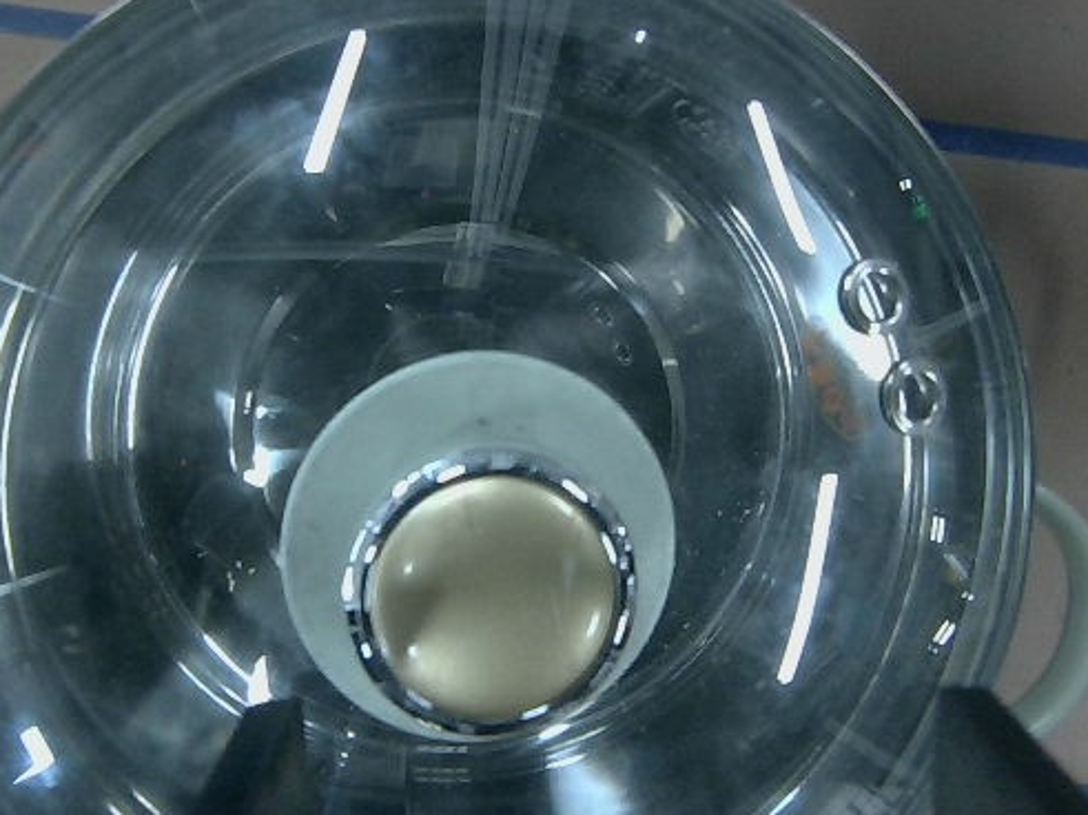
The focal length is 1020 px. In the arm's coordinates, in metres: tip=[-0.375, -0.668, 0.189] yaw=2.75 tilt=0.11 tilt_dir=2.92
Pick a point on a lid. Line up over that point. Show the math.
Lid: at (189, 472)
Where the gripper would land: (604, 697)
Error right in the picture: about -0.091 m
Error up in the picture: about 0.016 m
Picture right, in the arm's axes = (cos(yaw), sin(yaw)) = (cos(2.75), sin(2.75)) = (-0.924, 0.382)
Picture up, in the arm's axes = (-sin(yaw), cos(yaw)) = (-0.382, -0.924)
Move = error right * picture right + error up * picture up = -0.091 * (-0.924, 0.382) + 0.016 * (-0.382, -0.924) = (0.078, -0.050) m
Goal = tip + move = (-0.375, -0.668) + (0.078, -0.050) = (-0.297, -0.718) m
Length of the move = sqrt(0.078^2 + (-0.050)^2) = 0.093 m
Lined up already (within 0.02 m)? 0.093 >= 0.02, so no
